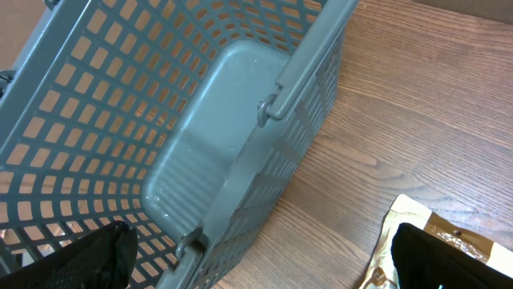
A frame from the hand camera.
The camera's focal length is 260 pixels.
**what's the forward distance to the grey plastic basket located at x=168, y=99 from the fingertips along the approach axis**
roughly 35.6 cm

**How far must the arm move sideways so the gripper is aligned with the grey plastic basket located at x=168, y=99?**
left by 15.0 cm

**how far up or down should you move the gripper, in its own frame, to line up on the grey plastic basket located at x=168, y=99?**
down by 5.3 cm

